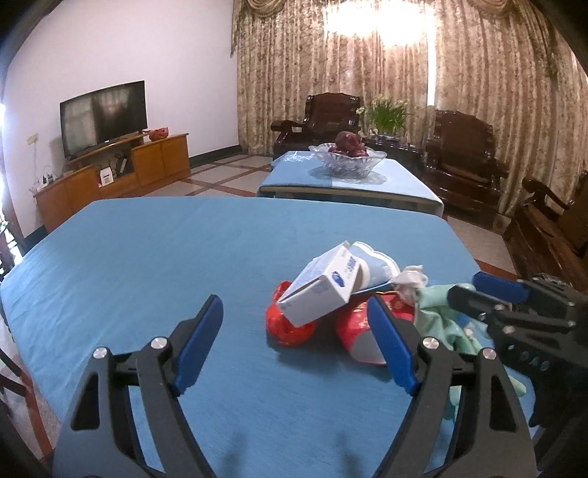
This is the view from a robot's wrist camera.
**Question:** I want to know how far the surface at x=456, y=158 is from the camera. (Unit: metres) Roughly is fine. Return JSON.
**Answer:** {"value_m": 1.82}

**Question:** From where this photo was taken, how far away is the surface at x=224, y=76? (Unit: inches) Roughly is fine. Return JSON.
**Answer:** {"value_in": 114}

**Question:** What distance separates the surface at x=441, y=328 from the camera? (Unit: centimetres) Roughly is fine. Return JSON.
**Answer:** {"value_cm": 17}

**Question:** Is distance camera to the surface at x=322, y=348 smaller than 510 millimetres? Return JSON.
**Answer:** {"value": true}

